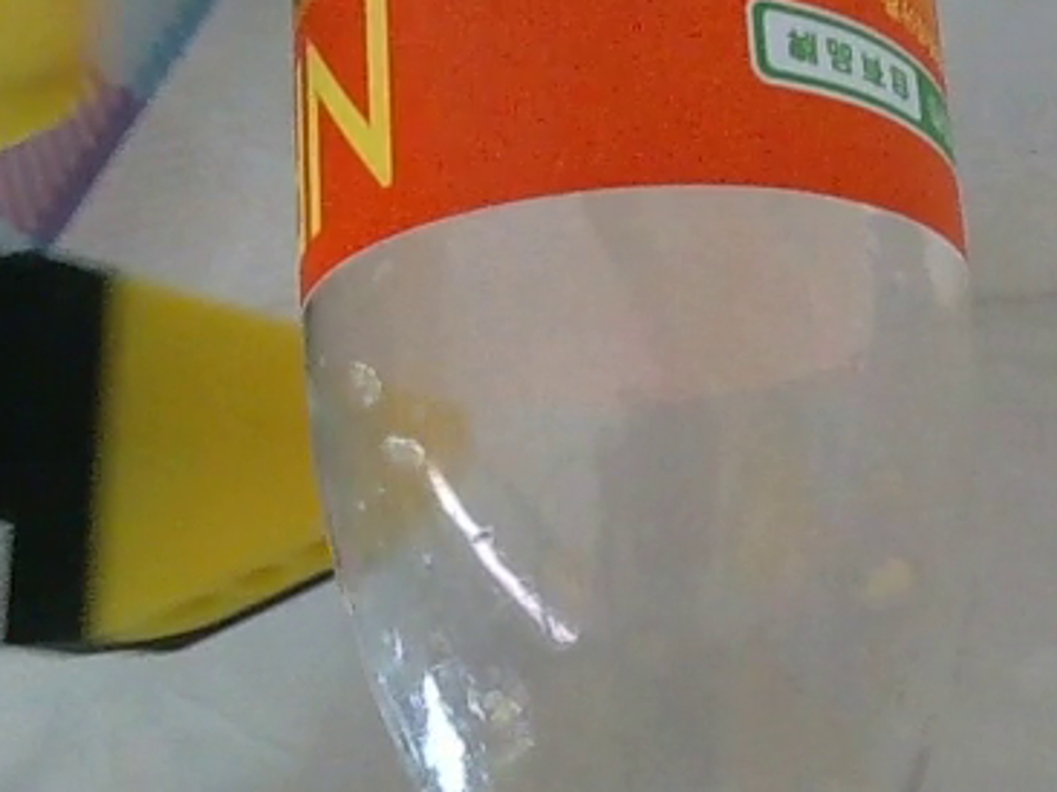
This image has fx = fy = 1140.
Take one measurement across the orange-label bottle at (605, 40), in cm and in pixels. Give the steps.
True size ≈ 5.3 cm
Endpoints: (297, 50), (938, 31)
Size in the image = √((938 - 297)² + (50 - 31)²) = 641 px
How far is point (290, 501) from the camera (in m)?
0.169
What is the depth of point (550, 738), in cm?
7.8
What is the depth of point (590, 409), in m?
0.077
